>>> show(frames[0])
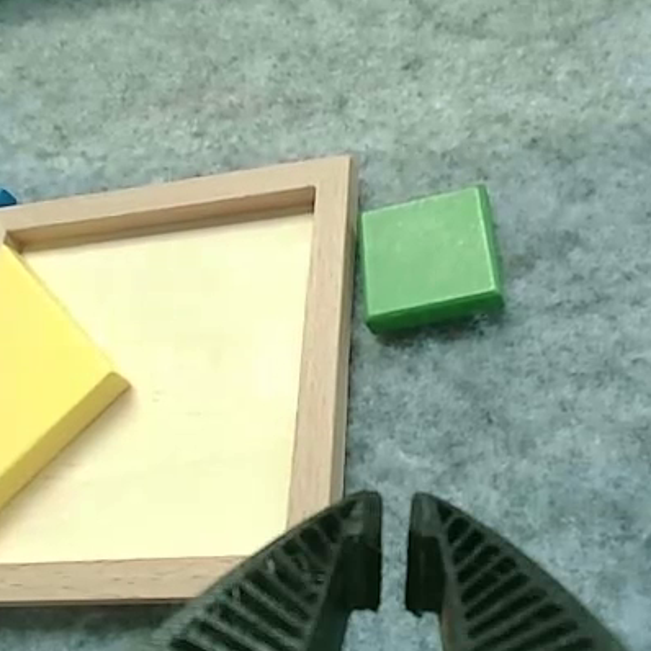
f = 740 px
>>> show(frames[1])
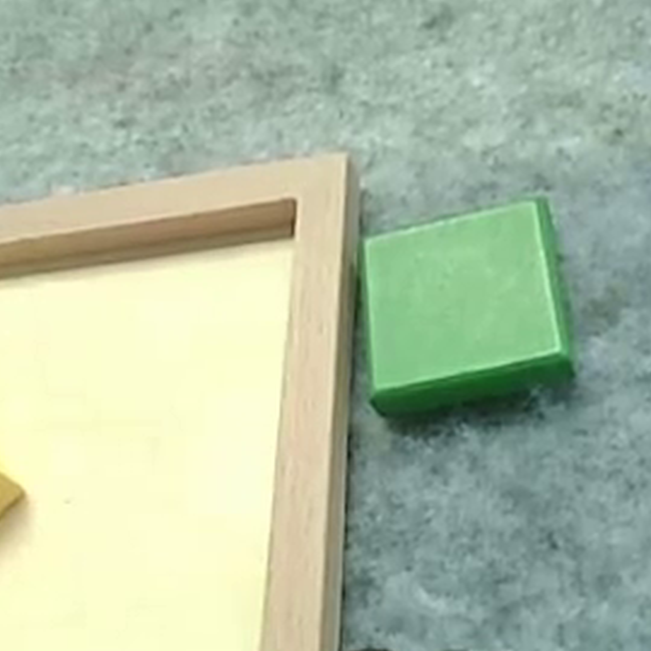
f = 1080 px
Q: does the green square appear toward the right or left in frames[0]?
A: right
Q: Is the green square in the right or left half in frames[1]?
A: right
